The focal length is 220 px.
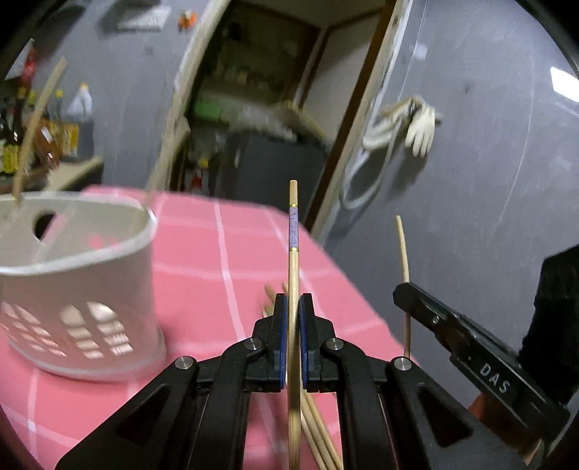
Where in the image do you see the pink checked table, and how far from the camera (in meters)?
(224,260), 0.291 meters

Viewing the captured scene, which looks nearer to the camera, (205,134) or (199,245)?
(199,245)

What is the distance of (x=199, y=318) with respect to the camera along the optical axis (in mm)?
201

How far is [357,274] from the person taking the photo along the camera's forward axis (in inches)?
37.60

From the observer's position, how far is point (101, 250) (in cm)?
7.0

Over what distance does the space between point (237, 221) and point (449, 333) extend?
357mm

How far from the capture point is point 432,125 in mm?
574

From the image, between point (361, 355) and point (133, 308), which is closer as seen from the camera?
point (361, 355)

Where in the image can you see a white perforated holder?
(79, 289)

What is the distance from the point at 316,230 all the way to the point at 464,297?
0.716m

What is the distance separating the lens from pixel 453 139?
54.8 centimetres

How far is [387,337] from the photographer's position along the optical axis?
26.2cm

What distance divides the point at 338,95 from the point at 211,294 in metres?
1.458

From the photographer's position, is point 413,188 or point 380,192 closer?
point 413,188

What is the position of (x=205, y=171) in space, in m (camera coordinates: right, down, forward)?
(-0.686, -0.583, 1.634)

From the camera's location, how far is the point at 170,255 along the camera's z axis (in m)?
0.253

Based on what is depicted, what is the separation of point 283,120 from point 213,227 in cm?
104.6

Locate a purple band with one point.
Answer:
(294, 231)

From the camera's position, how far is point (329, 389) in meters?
0.065

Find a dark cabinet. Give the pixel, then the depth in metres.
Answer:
[268, 159], 1.109 metres

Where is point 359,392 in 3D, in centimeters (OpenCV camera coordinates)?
(2.0, 4.4, 5.2)
